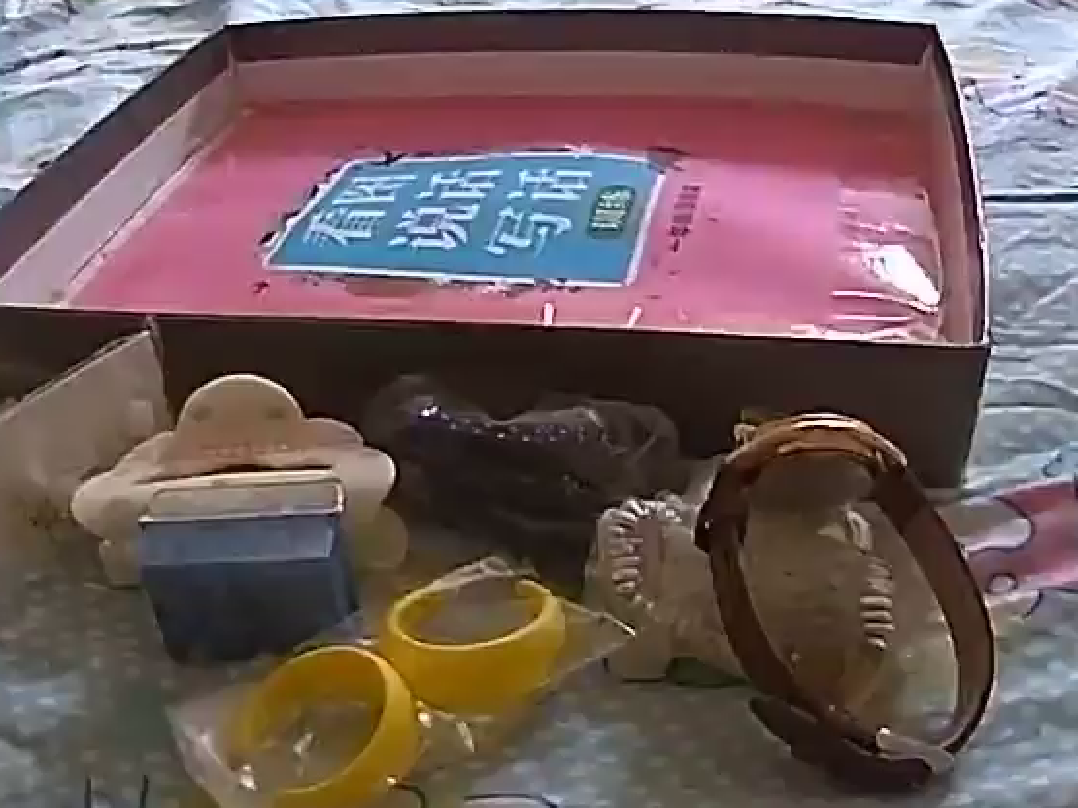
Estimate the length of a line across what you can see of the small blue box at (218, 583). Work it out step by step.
True span ≈ 4.5 cm
Edges: (145, 586), (355, 580)
Apparent span = √((355 - 145)² + (586 - 580)²) = 210 px
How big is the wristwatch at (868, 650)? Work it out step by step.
True span ≈ 7.5 cm
Edges: (780, 420), (920, 786)
Apparent span = √((920 - 780)² + (786 - 420)²) = 392 px
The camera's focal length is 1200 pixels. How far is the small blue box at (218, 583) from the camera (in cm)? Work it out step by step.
Distance = focal length · true span / apparent span = 1200 · 4.5 / 210 = 25.7 cm
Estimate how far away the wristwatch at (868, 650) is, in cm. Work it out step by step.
Distance = focal length · true span / apparent span = 1200 · 7.5 / 392 = 23.0 cm
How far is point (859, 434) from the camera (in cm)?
22.8
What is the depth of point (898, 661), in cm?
24.2
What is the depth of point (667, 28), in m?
0.44
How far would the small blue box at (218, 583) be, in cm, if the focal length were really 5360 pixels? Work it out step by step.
Distance = focal length · true span / apparent span = 5360 · 4.5 / 210 = 114.9 cm
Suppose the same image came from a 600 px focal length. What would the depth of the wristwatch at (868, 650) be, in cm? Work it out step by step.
Distance = focal length · true span / apparent span = 600 · 7.5 / 392 = 11.5 cm
